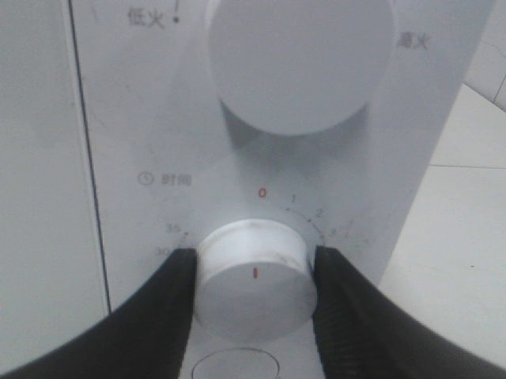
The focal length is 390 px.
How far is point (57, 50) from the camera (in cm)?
8.8
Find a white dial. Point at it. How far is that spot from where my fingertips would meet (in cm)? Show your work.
Where the fingertips would meet: at (253, 276), depth ≈ 12.0 cm
White dial: at (297, 65), depth ≈ 7.7 cm
Ahead = object depth - fingertip depth = 7.7 - 12.0 = -4.3 cm
Right of the fingertips ≈ 0.9 cm
Down from the fingertips ≈ -5.3 cm
Straight-line distance = √(ahead² + right² + down²) = √((-4.3)² + 0.9² + (-5.3)²) = 6.9 cm
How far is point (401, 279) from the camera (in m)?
0.28
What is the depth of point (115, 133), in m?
0.10
